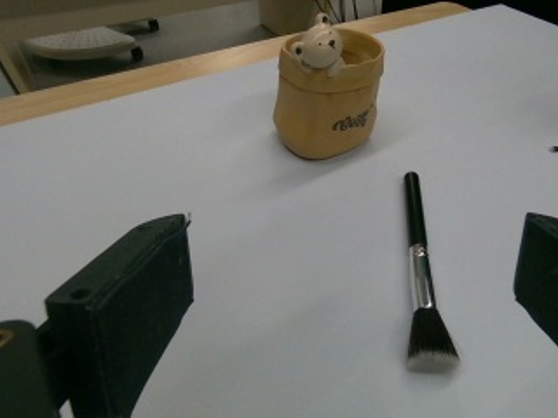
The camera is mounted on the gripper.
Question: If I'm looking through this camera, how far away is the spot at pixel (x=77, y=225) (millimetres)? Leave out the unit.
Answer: 264

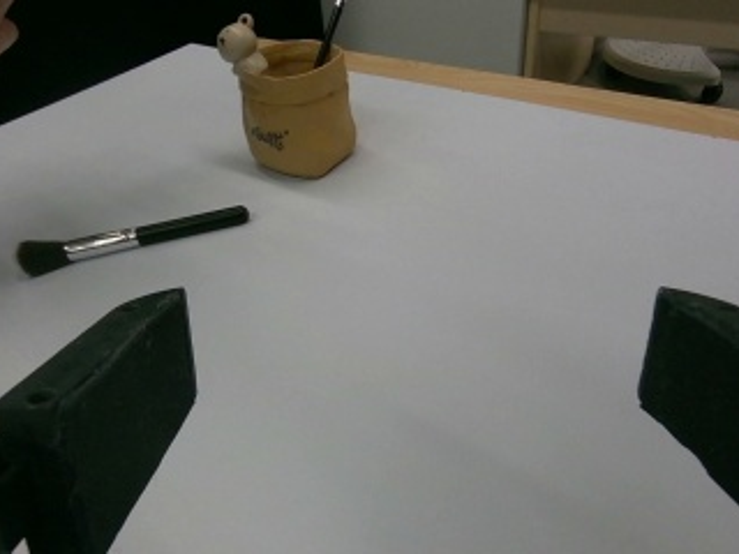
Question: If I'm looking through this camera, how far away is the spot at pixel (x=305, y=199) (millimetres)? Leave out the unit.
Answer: 353

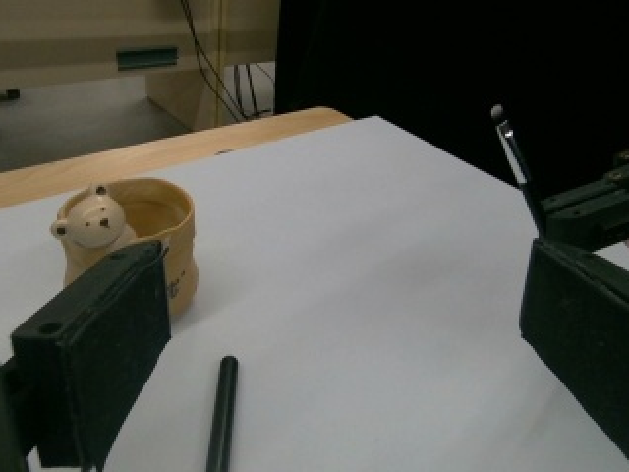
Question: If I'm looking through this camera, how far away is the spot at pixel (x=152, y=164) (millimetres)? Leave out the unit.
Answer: 481

